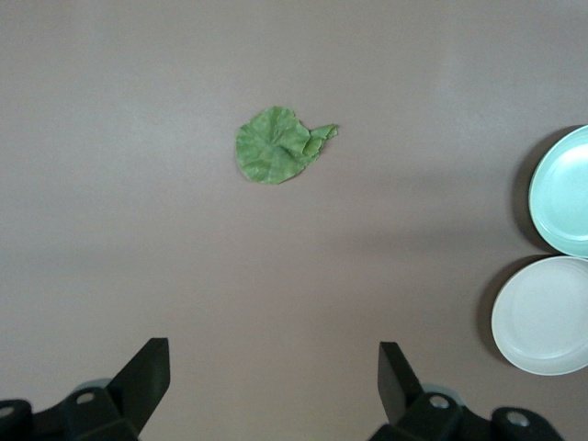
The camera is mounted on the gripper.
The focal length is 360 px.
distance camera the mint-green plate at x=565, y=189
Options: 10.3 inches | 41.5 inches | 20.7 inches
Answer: 20.7 inches
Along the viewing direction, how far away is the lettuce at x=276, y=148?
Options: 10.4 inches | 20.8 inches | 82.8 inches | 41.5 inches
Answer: 20.8 inches
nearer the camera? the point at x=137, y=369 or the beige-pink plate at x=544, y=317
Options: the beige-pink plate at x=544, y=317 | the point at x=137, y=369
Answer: the point at x=137, y=369
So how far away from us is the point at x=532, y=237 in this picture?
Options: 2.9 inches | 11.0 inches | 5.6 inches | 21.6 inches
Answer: 21.6 inches
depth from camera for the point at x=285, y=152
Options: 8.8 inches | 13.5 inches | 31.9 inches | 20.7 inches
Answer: 20.7 inches
